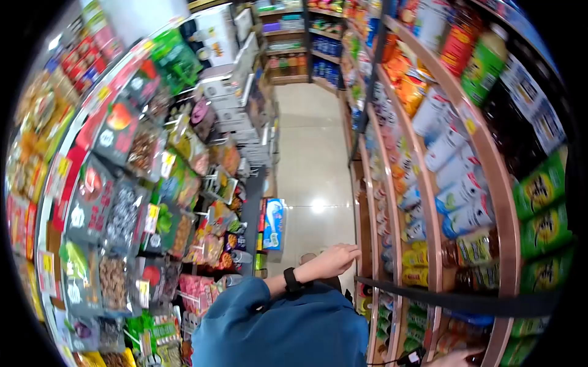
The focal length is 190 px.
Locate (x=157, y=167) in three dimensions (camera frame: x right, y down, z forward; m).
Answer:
(-0.350, -0.050, 0.393)

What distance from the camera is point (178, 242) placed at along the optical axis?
516 millimetres

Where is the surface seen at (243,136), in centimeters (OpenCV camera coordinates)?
(-27.8, -28.2, 100.3)

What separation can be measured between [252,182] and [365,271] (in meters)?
0.95

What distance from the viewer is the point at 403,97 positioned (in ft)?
1.59

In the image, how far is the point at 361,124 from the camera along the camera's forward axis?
1.03 meters

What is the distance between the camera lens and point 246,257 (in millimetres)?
1056

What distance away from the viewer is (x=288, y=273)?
0.38 m

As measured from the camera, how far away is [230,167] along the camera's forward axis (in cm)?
97.9

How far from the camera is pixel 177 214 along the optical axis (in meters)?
0.52

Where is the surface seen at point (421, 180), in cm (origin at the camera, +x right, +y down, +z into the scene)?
(35.7, -2.0, 43.5)

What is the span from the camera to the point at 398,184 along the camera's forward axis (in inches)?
25.85

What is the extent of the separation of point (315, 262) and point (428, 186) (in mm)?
355

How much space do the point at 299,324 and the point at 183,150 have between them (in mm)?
567

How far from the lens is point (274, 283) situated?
1.198 feet
